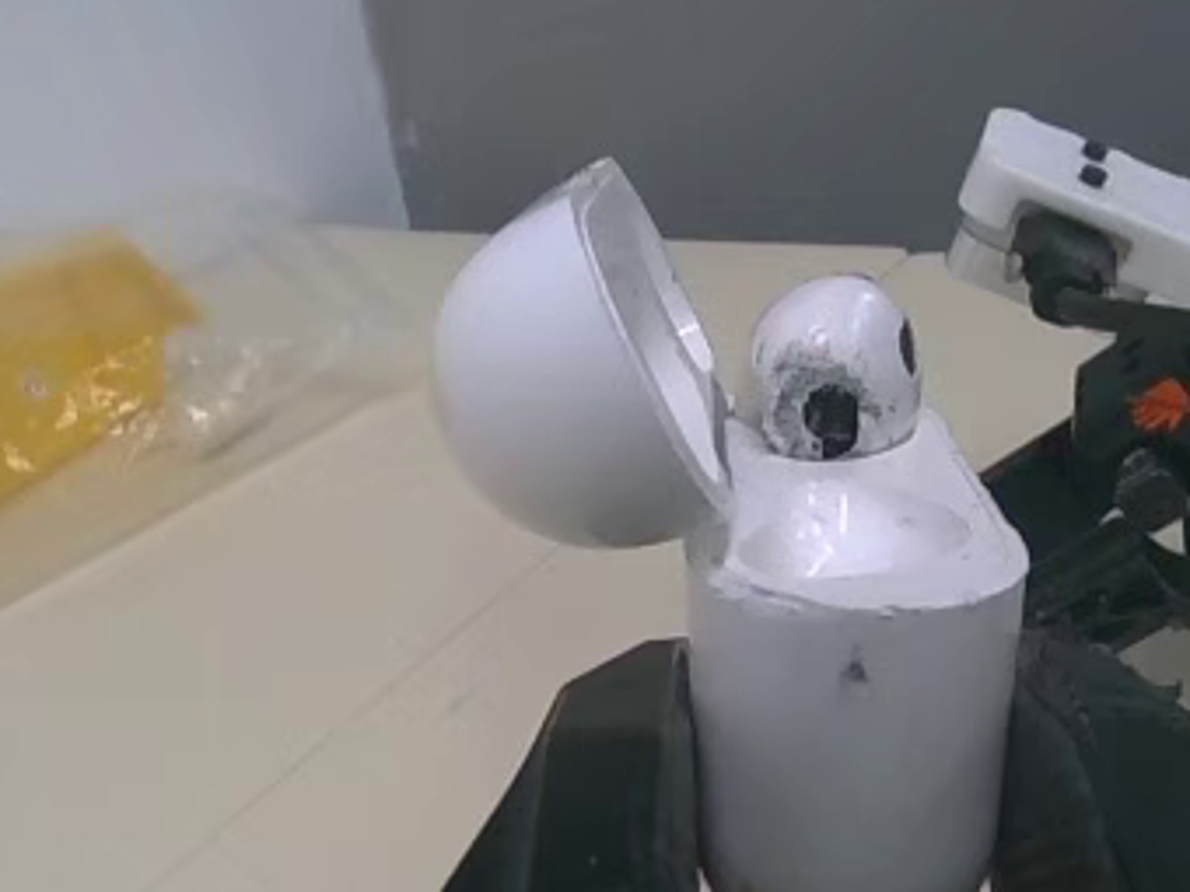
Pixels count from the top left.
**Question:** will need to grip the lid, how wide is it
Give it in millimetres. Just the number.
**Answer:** 16

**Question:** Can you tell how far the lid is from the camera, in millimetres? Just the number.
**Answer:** 77

